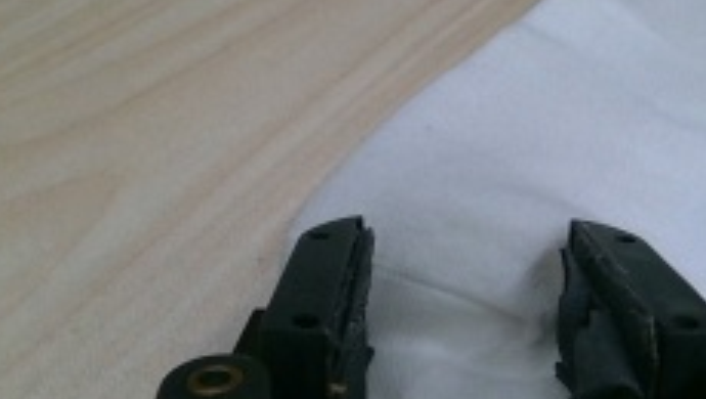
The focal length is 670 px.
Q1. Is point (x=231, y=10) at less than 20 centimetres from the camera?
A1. Yes.

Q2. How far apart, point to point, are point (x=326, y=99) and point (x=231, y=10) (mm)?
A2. Somewhere around 33 millimetres.

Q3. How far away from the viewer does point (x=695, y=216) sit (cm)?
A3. Depth: 10.9 centimetres.

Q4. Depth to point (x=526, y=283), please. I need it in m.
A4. It's roughly 0.097 metres from the lens.

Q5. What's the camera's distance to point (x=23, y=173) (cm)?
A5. 13.0 centimetres, roughly.

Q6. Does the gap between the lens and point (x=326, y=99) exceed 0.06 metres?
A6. Yes.

